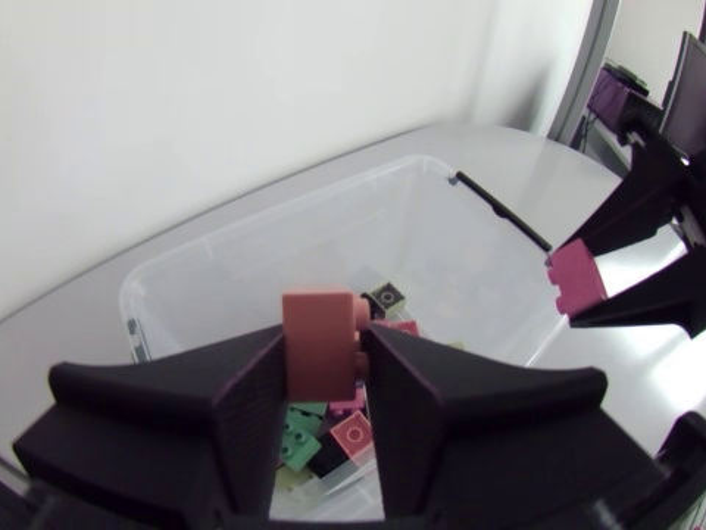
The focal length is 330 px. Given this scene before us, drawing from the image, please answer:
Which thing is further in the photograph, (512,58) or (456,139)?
(512,58)

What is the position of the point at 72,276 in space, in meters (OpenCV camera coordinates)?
(-0.414, 0.026, 0.368)

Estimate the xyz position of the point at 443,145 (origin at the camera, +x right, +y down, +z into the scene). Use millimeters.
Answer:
(195, -250, 655)

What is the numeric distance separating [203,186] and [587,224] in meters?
0.470

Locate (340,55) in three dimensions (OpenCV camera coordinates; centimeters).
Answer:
(-1.4, -32.1, 44.0)

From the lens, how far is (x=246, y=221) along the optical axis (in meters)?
0.215

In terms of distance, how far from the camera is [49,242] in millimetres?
310

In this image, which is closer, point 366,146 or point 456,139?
point 366,146

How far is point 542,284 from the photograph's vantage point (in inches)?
9.39

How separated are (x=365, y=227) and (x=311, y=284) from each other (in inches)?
2.81

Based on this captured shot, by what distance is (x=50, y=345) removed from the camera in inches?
11.62

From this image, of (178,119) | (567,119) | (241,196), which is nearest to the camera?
(178,119)

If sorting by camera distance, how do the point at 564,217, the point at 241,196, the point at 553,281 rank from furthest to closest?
the point at 564,217 → the point at 241,196 → the point at 553,281

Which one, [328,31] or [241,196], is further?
[241,196]

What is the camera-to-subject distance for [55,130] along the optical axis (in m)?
0.237

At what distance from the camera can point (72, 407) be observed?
0.116 feet

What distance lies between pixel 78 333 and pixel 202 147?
30.6cm

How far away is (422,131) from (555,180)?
322mm

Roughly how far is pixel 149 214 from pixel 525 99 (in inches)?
49.34

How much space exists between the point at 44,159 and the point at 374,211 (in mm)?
383

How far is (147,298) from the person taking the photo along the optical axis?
188 millimetres

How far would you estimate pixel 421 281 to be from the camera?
0.368m

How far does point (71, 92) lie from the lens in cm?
22.5
